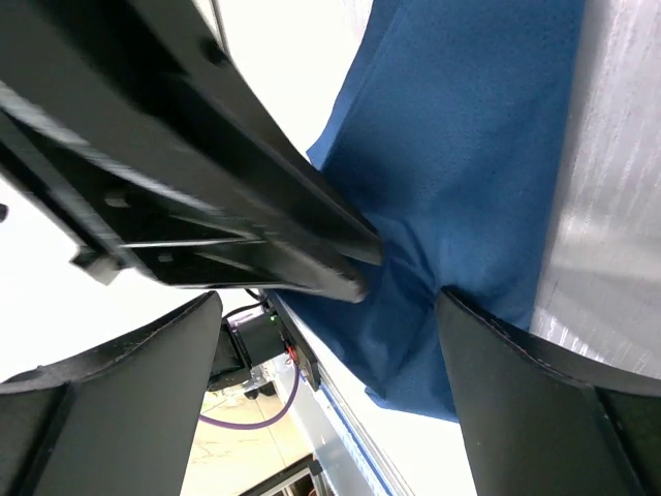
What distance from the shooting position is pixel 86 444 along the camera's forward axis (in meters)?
0.069

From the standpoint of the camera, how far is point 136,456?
0.087 m

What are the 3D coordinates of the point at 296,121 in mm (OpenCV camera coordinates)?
(-22, -84, 257)

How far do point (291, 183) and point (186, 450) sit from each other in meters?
0.084

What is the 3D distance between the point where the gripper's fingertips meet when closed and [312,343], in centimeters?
33.8

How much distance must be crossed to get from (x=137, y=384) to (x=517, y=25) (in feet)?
0.387

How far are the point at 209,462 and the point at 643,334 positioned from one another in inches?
99.80

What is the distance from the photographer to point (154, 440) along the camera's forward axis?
0.095 meters

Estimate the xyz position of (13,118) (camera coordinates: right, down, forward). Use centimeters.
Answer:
(-7.8, -3.3, 9.8)

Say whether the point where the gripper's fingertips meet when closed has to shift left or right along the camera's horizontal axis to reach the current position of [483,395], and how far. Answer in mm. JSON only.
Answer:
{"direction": "right", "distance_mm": 42}

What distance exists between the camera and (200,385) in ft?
0.414

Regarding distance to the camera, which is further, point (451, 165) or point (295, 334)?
point (295, 334)

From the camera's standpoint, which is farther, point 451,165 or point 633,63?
point 451,165

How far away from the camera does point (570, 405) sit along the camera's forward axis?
6.7 centimetres

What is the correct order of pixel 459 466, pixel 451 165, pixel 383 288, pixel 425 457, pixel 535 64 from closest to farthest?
1. pixel 535 64
2. pixel 451 165
3. pixel 383 288
4. pixel 459 466
5. pixel 425 457

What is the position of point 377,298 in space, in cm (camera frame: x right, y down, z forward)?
(1.9, 1.8, 16.4)

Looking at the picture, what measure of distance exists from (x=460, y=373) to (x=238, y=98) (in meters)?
0.108

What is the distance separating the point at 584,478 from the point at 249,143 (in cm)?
10.9

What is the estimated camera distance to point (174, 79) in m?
0.112

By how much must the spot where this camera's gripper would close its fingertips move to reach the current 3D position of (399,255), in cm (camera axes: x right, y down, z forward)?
(2.8, -1.7, 1.0)

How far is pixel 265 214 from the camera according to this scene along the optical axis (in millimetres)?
113

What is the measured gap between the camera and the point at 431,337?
6.20 inches

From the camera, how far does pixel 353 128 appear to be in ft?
0.427

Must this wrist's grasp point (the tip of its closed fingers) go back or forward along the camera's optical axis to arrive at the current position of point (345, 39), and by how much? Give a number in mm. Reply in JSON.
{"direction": "forward", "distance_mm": 22}

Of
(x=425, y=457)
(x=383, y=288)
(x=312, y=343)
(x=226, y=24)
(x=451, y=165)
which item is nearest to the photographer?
(x=451, y=165)

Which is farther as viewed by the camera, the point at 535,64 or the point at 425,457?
the point at 425,457

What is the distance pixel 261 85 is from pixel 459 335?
0.775 feet
